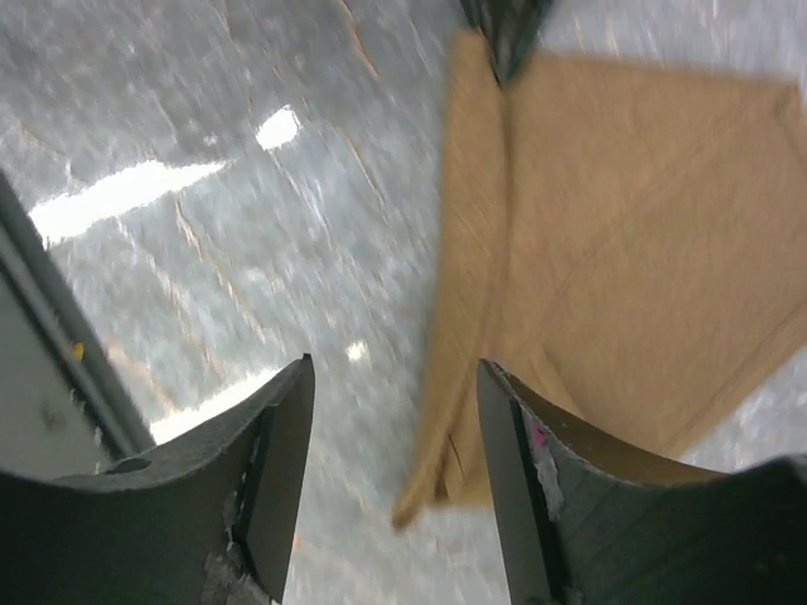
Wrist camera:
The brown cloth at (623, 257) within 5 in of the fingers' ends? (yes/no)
no
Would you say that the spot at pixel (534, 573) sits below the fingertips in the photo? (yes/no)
yes
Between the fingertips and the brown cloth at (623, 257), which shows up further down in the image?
the fingertips
